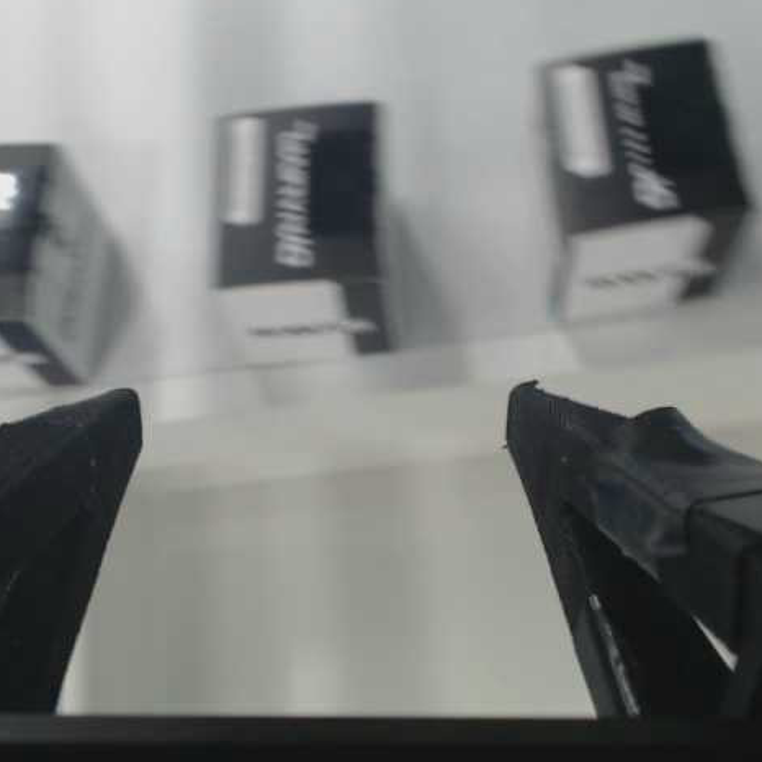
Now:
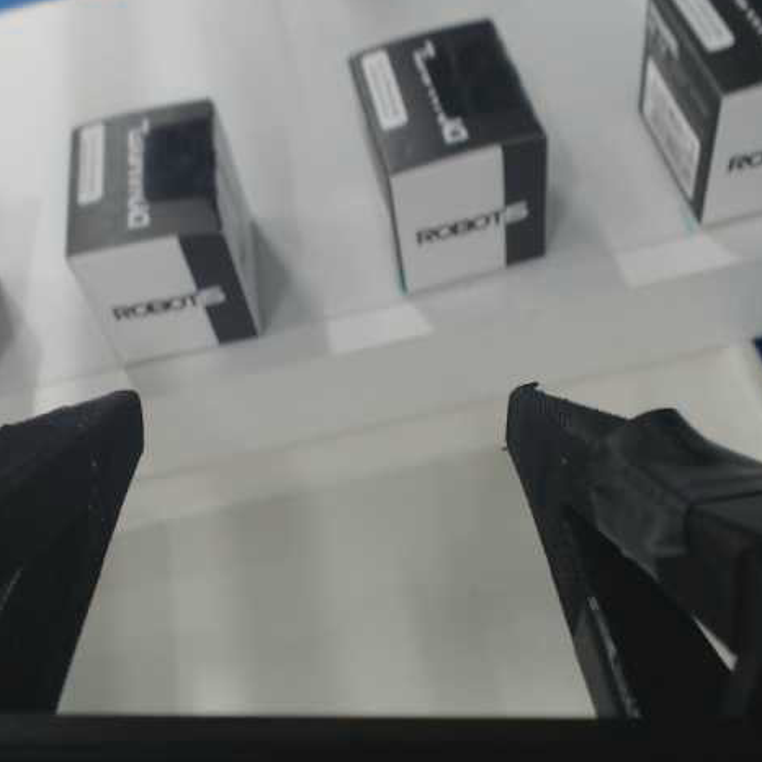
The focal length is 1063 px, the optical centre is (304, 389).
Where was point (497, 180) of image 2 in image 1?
[684, 244]
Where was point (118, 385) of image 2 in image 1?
[245, 388]
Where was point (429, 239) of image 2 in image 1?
[597, 285]
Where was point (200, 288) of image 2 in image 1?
[344, 320]
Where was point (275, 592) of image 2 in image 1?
[379, 575]
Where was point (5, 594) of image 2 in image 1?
on the gripper
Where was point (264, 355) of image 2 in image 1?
[398, 372]
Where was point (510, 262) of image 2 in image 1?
[681, 301]
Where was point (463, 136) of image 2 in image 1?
[655, 196]
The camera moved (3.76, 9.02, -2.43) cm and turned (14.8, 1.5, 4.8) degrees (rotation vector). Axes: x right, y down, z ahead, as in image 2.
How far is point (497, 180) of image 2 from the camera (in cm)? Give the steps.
Same point in image 1: (684, 244)
Lens distortion: small
With the camera's turn undone = (684, 244) rotated by (-14.8, -1.5, -4.8) degrees = (649, 490)
Disparity in y = 490 − 180 = 310 px
Pixels from centre = 490 − 389 = 101 px
Depth = (focal length × move down − pixels from centre × move ahead) ÷ disparity = (1063 × 9.02 − 101 × (-2.43)) ÷ 310 = (9588.26 − (-245.43)) ÷ 310 = 9833.69 ÷ 310 = 31.7 cm
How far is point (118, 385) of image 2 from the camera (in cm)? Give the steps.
Same point in image 1: (245, 388)
Lens distortion: small
With the camera's turn undone = (245, 388) rotated by (-14.8, -1.5, -4.8) degrees = (226, 675)
Disparity in y = 675 − 385 = 290 px
Pixels from centre = 675 − 389 = 286 px
Depth = (focal length × move down − pixels from centre × move ahead) ÷ disparity = (1063 × 9.02 − 286 × (-2.43)) ÷ 290 = (9588.26 − (-694.98)) ÷ 290 = 10283.24 ÷ 290 = 35.5 cm
